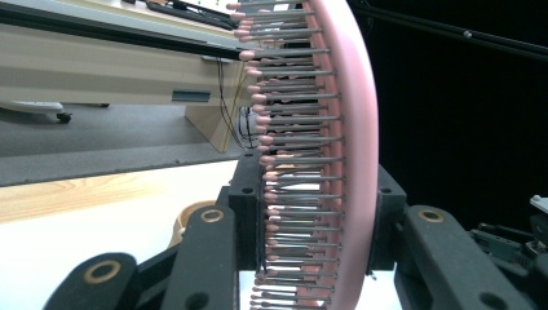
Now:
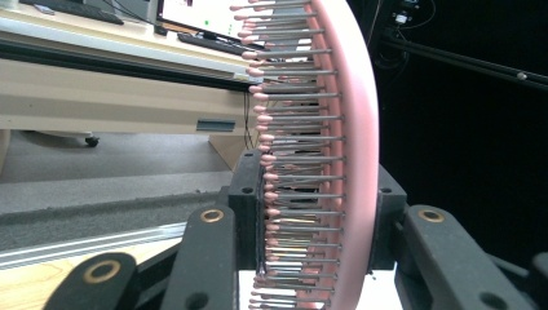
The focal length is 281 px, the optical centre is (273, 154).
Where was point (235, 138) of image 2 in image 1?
[212, 109]
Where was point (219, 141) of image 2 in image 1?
[195, 113]
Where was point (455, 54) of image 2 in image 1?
[412, 17]
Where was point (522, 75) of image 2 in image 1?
[468, 33]
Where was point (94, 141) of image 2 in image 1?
[67, 117]
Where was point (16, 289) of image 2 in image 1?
[25, 199]
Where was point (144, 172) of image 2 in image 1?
[121, 145]
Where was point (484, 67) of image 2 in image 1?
[436, 27]
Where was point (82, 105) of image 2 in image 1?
[52, 75]
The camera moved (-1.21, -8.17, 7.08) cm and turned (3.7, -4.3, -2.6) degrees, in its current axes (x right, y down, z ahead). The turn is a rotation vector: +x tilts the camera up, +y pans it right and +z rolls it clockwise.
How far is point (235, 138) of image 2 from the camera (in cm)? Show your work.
In image 1: (212, 109)
Lens distortion: small
Without the rotation = (212, 109) rotated by (-3.7, 4.3, 2.6) degrees = (236, 126)
Disparity in y = 126 - 138 = -12 px
Pixels from centre = 126 - 154 = -28 px
Depth = (focal length * move down - pixels from centre * move ahead) / disparity = (281 * (-8.17) - (-28) * 7.08) / (-12) = (-2295.77 - (-198.24)) / (-12) = -2097.53 / (-12) = 174.8 cm
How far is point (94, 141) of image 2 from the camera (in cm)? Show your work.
In image 1: (67, 117)
Lens distortion: small
Without the rotation = (67, 117) rotated by (-3.7, 4.3, 2.6) degrees = (100, 128)
Disparity in y = 128 - 141 = -13 px
Pixels from centre = 128 - 154 = -26 px
Depth = (focal length * move down - pixels from centre * move ahead) / disparity = (281 * (-8.17) - (-26) * 7.08) / (-13) = (-2295.77 - (-184.08)) / (-13) = -2111.69 / (-13) = 162.4 cm
